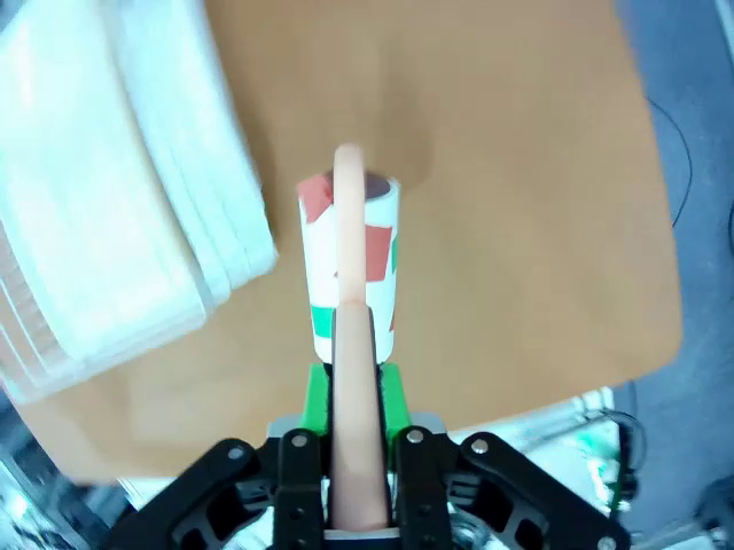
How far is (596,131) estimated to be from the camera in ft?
1.028

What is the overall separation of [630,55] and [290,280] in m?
0.397

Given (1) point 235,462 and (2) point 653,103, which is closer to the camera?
(1) point 235,462

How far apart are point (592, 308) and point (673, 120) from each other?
686mm

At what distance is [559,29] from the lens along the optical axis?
0.286m

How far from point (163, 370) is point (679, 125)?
110.3 centimetres

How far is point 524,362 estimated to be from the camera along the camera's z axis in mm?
409

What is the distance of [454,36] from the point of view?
0.306m

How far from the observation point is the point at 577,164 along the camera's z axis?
32.9 centimetres

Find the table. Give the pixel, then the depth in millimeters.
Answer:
(516, 219), 358 millimeters

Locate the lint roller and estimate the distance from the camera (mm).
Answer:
(350,274), 166 mm

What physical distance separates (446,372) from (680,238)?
78.2 centimetres

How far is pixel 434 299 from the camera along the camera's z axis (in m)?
0.400

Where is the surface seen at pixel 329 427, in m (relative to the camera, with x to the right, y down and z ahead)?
(-0.011, 0.042, 0.115)

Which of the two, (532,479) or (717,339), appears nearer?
(532,479)

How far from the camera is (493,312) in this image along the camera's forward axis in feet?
1.294

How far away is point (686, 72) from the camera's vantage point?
0.651 m

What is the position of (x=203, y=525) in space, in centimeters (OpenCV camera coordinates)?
(-3.9, 5.7, 8.1)

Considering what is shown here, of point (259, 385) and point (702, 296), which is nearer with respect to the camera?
point (259, 385)
